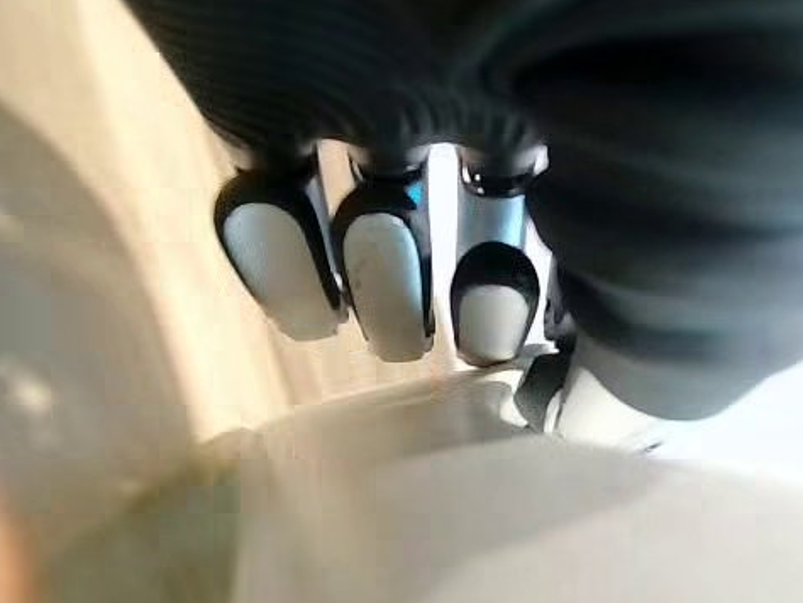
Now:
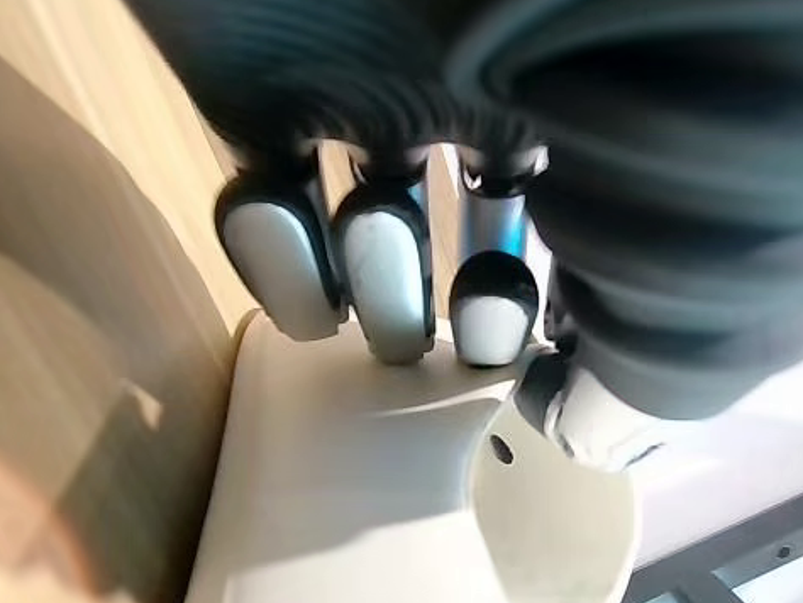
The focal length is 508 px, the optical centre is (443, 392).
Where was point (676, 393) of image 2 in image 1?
on the gripper
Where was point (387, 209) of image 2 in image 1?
moved
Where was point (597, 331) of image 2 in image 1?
on the gripper
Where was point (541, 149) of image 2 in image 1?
on the gripper
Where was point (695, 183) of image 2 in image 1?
on the gripper
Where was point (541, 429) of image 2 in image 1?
on the gripper
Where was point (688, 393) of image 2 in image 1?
on the gripper
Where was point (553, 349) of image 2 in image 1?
on the gripper
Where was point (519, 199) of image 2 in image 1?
on the gripper
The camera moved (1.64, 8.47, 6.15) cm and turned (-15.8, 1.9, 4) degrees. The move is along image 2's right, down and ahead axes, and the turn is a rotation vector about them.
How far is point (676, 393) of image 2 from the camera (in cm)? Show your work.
Match in image 1: it moves with the camera, so can't triangulate
Depth: about 6.5 cm
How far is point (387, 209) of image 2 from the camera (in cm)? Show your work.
Match in image 1: it moved, so can't triangulate
Depth: about 7.9 cm
